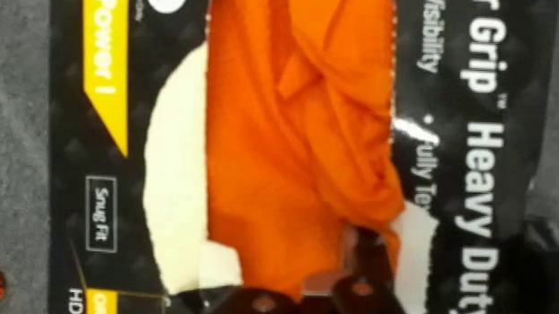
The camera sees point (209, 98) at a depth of 0.16 metres.
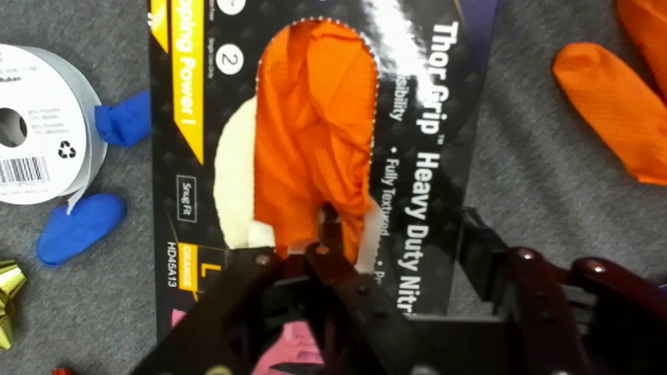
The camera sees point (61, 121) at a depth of 0.20 metres.
